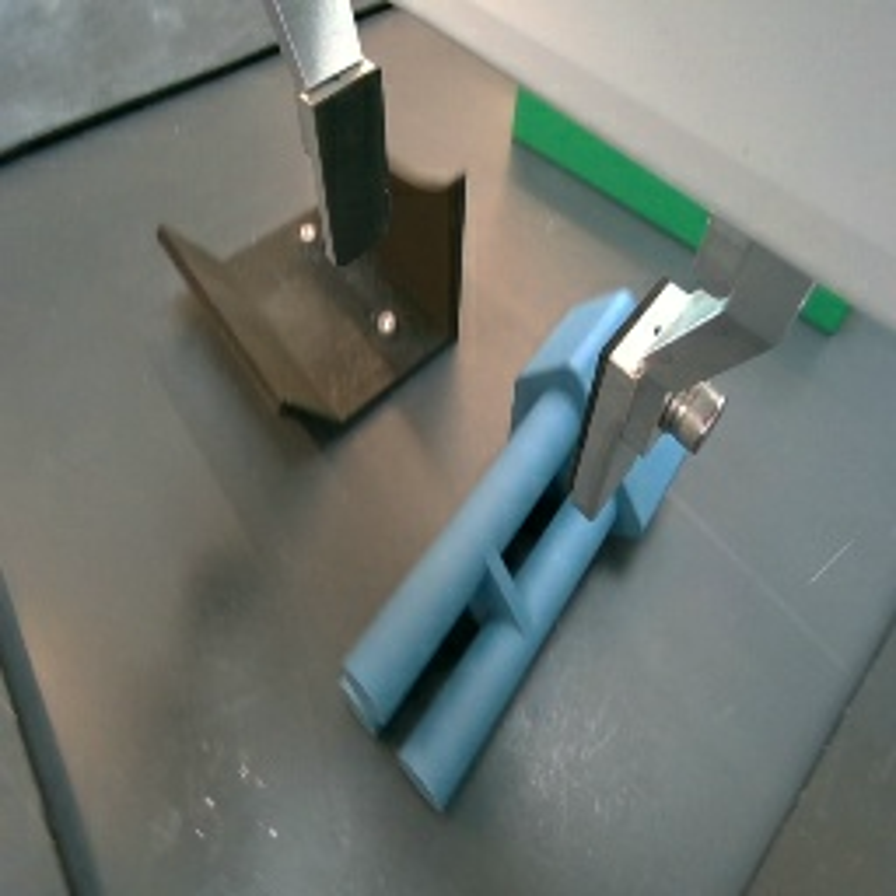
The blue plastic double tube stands 7 cm high.
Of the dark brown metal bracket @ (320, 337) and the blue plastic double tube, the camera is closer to the blue plastic double tube.
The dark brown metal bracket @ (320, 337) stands 6 cm high.
